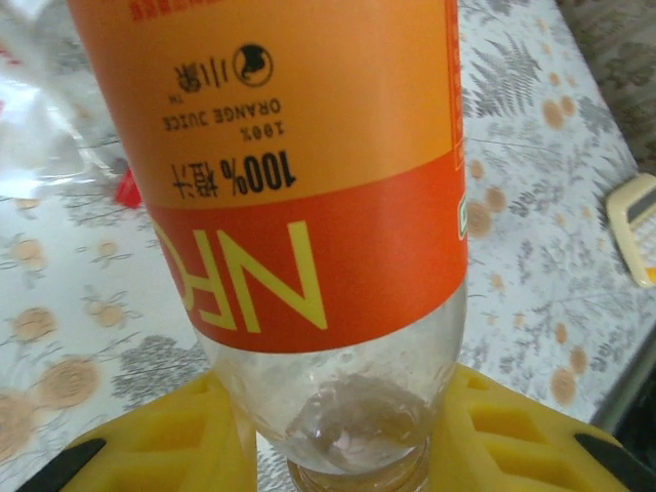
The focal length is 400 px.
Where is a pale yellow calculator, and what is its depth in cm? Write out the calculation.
Position in the image: (631, 202)
Endpoints: (631, 179), (631, 274)
Size in pixels = 274 - 179 = 95 px
Physical size ≈ 12.7 cm
Depth = focal length · physical size / size in pixels = 400 · 12.7 / 95 = 53.5 cm
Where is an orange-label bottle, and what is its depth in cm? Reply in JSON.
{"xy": [290, 128], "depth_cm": 4.7}
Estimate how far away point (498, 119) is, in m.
0.456
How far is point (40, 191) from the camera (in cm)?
24.3
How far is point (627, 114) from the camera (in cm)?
62.0
